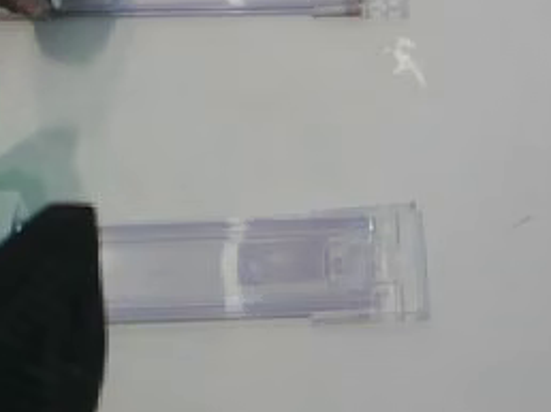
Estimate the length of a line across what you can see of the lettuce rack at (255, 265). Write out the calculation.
Actual span ≈ 3.4 cm
Edges: (260, 218), (267, 316)
Apparent span = √((267 − 260)² + (316 − 218)²) = 98 px
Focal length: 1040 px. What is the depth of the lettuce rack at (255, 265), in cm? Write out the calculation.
Depth = focal length × actual span / apparent span = 1040 × 3.4 / 98 = 36.1 cm
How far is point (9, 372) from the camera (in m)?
0.09
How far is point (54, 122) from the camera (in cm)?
38.5
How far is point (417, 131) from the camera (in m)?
0.38
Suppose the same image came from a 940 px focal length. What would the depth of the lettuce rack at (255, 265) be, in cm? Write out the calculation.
Depth = focal length × actual span / apparent span = 940 × 3.4 / 98 = 32.6 cm
